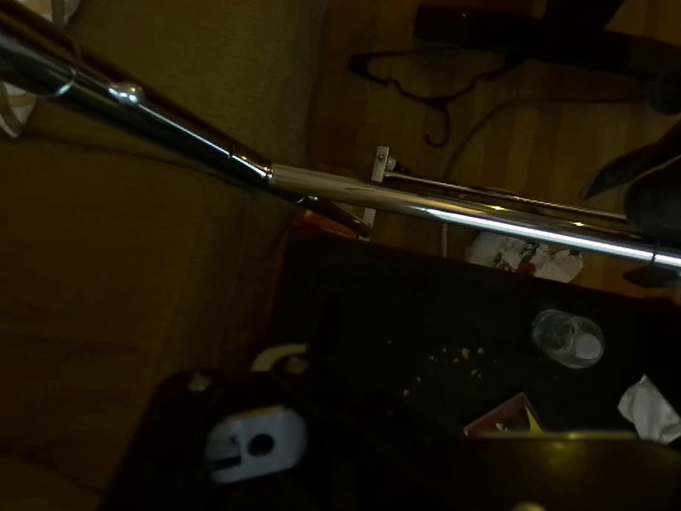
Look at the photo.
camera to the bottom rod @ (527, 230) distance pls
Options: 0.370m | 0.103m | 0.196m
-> 0.370m
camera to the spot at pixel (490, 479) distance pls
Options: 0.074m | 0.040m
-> 0.074m
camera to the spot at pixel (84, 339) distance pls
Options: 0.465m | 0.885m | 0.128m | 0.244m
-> 0.885m
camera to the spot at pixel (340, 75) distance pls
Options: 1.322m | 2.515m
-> 1.322m
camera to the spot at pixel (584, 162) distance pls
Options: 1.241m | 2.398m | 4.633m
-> 1.241m
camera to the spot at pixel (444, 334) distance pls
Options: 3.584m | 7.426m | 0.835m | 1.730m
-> 0.835m
